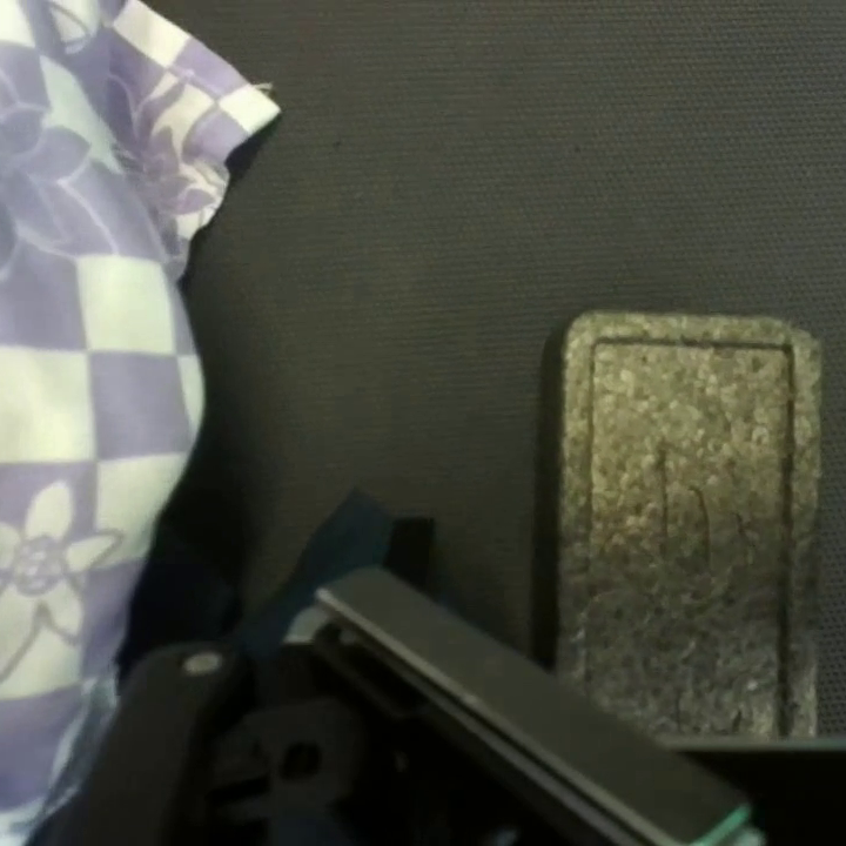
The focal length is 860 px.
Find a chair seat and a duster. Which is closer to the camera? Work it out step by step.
Chair seat: at (410, 235), depth: about 19.1 cm
Duster: at (686, 507), depth: about 16.4 cm
Compare the depths: 16.4 < 19.1
Answer: duster
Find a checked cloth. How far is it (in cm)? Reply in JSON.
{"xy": [35, 387], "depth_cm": 11.7}
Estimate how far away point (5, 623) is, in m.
0.115
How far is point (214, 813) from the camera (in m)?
0.079
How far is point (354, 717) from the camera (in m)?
0.109
